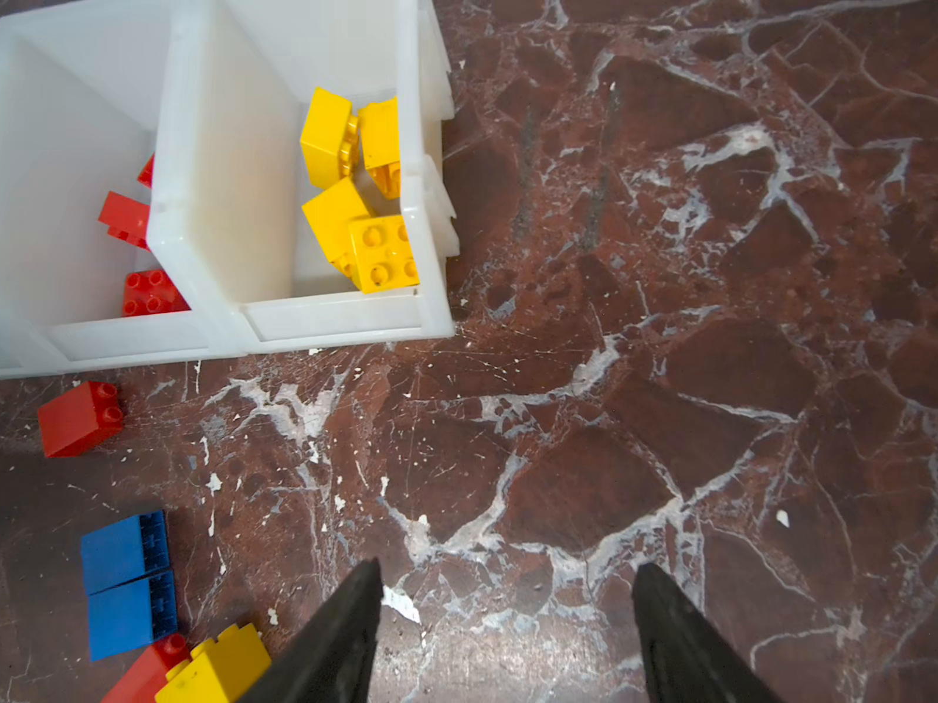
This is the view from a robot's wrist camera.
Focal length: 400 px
Input: If the red lego @ column 80, row 418 and the yellow lego @ column 229, row 662 swapped places, which way would the red lego @ column 80, row 418 have to move across the image, left or right?
Output: Right.
Input: If someone slid the red lego @ column 80, row 418 farther out on the gripper's same side, would it move left or right as seen by the camera?
Output: Left.
Input: Which of the blue lego @ column 127, row 548 or the red lego @ column 80, row 418 leaves more empty space between itself and the top of the image?
Output: The blue lego.
Input: Moving the blue lego @ column 127, row 548 which way, right or left, would make it more off-centre in the picture?
Output: Left.
Input: If something is placed just right of the yellow brick @ column 385, row 259 in the picture, is it on the side of the yellow brick @ column 385, row 259 that faces the blue lego @ column 127, row 548?
Output: No.
Input: If the gripper must move toward the yellow lego @ column 229, row 662, should it shift left or right in this view?
Output: Left.
